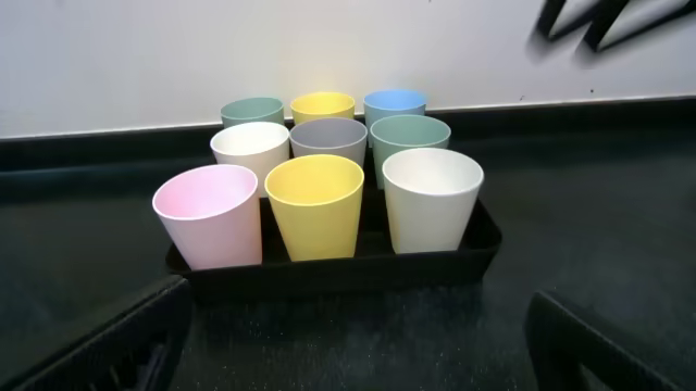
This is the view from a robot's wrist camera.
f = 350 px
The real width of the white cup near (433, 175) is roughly 6.3 cm.
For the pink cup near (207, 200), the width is 6.6 cm.
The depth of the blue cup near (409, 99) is 43.9 cm.
